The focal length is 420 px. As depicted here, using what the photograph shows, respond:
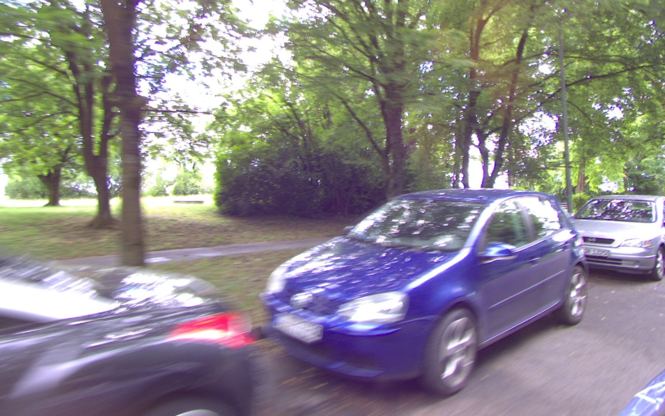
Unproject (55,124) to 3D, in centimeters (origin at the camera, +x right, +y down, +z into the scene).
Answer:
(-1007, -292, 1478)

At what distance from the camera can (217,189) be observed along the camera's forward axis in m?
17.3

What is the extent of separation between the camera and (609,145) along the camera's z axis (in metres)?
15.1

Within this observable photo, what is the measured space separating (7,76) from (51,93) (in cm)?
114

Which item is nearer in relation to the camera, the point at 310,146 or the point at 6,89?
the point at 6,89

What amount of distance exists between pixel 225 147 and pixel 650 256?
48.2 ft

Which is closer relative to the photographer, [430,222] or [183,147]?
[430,222]

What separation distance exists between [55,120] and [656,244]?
58.0ft

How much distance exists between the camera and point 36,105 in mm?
14929

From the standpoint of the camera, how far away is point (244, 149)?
17.1 m

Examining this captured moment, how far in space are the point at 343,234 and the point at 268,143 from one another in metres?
12.9

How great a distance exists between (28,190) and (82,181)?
5.48 metres

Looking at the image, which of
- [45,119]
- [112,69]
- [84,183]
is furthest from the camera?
[84,183]

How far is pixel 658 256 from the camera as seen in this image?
7598 mm

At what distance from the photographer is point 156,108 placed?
13.5m

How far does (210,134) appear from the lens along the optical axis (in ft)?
54.1

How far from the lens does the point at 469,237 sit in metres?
5.75

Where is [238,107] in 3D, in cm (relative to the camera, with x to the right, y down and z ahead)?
(-408, -422, 1803)

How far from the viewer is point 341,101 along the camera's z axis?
11.9m

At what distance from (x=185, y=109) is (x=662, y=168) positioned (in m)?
52.6

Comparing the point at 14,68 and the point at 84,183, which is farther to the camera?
the point at 84,183

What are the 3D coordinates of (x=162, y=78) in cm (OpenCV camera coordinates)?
(-214, -157, 517)

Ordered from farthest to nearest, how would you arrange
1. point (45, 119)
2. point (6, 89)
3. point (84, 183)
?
point (84, 183) → point (45, 119) → point (6, 89)
